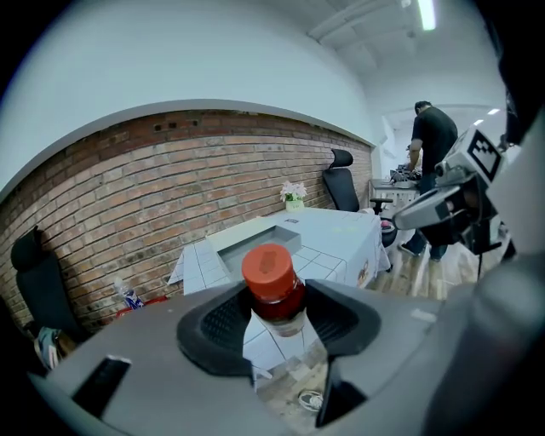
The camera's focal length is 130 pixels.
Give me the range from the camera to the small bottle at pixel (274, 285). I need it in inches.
roughly 2.4 inches
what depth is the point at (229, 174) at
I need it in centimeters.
roughly 68.8 centimeters
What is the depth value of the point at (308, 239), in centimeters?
roughly 46.6 centimeters
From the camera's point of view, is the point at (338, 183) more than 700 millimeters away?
yes
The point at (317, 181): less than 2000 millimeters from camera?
yes
